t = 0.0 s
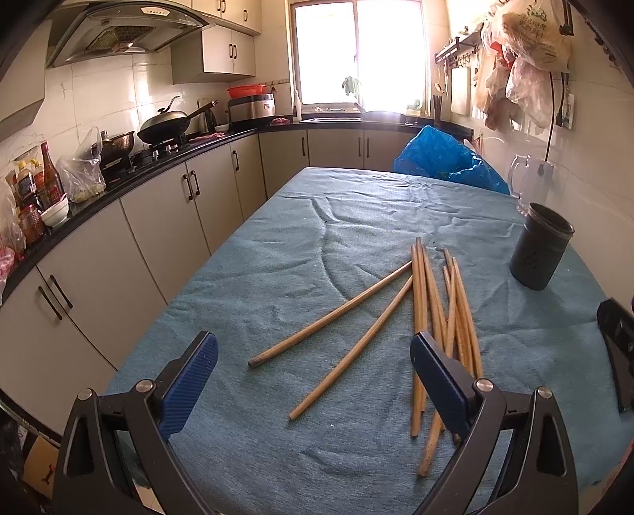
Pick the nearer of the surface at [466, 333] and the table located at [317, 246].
the surface at [466, 333]
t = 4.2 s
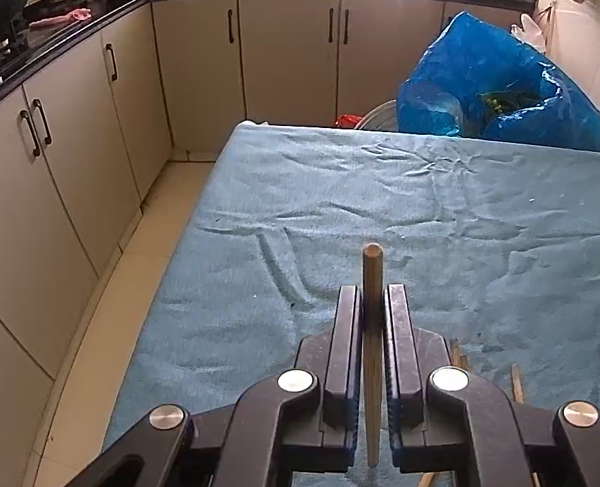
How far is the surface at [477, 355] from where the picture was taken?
33.7 centimeters
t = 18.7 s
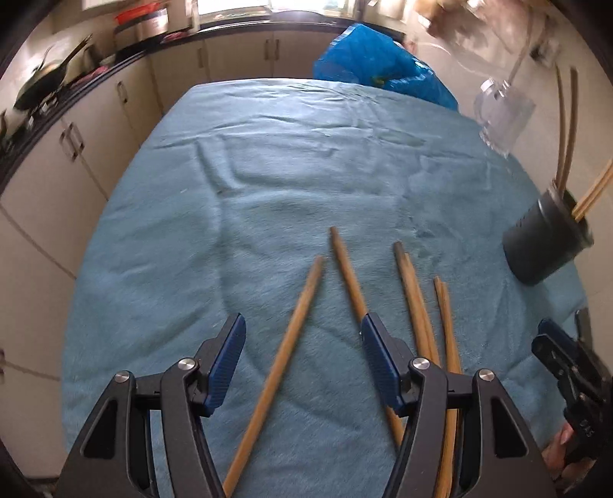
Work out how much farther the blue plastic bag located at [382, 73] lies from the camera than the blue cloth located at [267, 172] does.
33.3 centimeters
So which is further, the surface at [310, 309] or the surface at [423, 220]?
the surface at [423, 220]
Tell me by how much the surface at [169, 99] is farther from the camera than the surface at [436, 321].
88.6 centimeters
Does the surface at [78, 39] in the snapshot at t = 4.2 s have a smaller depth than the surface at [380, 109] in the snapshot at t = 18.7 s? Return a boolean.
false
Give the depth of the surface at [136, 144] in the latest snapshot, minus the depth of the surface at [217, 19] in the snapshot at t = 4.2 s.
-43.8 centimeters
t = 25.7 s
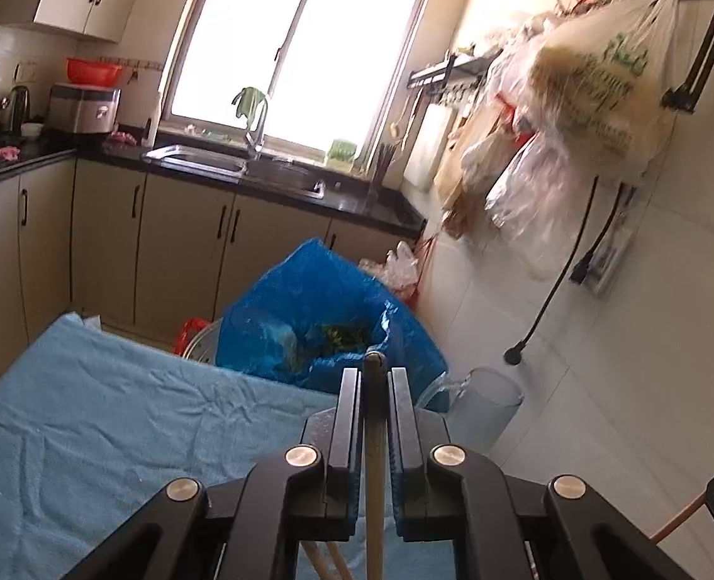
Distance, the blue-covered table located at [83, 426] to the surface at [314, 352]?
53.2 centimeters
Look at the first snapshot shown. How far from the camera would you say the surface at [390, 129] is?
129.2 centimeters
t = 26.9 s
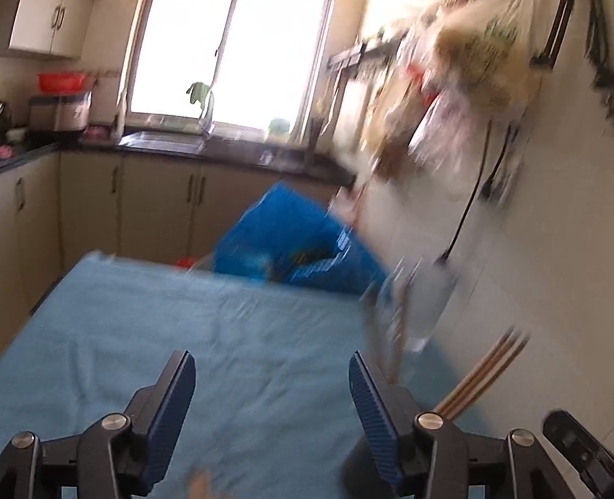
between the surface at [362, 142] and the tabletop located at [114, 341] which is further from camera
the surface at [362, 142]
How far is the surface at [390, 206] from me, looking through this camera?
114.3 centimeters
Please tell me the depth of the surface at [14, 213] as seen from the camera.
92.1 centimeters
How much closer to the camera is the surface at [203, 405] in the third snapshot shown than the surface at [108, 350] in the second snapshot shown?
110.0 centimeters
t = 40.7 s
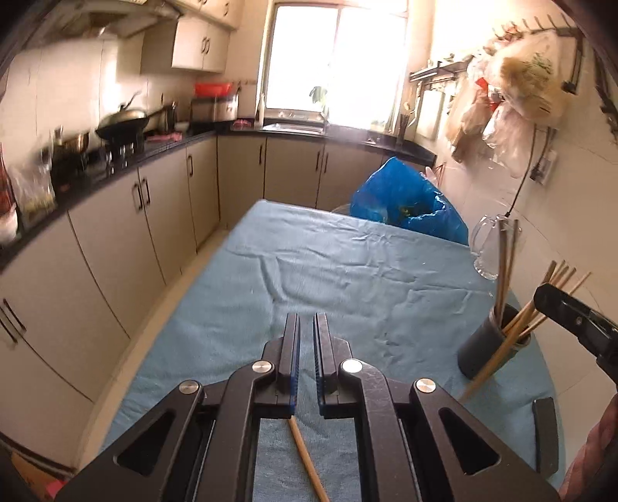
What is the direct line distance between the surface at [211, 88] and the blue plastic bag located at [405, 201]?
165.5 centimeters
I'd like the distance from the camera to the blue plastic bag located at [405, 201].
82.3 centimeters
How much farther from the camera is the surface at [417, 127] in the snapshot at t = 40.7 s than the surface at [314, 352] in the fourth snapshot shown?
62.7 centimeters
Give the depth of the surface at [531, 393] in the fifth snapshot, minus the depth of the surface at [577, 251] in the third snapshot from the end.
-13.4 centimeters
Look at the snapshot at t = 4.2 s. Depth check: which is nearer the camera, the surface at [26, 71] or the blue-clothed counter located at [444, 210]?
the blue-clothed counter located at [444, 210]
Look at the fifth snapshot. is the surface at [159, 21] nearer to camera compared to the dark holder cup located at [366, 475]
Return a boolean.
false
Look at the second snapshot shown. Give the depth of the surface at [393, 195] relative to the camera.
49.8 centimeters
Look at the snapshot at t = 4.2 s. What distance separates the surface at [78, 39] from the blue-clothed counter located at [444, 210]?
109.5 centimeters
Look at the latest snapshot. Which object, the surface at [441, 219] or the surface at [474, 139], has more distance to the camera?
the surface at [474, 139]
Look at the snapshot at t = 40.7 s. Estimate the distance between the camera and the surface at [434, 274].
45.4 centimeters
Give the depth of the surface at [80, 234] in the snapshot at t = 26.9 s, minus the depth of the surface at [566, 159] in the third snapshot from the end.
89.5 centimeters
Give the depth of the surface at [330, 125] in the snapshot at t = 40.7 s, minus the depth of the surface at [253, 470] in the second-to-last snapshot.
118.1 centimeters
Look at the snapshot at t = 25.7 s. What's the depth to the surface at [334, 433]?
9.0 centimeters
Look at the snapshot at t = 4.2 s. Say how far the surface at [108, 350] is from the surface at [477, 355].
113.2 centimeters
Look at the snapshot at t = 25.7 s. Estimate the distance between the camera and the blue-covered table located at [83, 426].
35.2 centimeters
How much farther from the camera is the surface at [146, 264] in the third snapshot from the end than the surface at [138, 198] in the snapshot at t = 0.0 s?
69.9 centimeters
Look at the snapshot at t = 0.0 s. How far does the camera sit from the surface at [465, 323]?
20.4 centimeters
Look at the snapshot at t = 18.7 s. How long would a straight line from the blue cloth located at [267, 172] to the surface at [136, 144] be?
124.1 centimeters
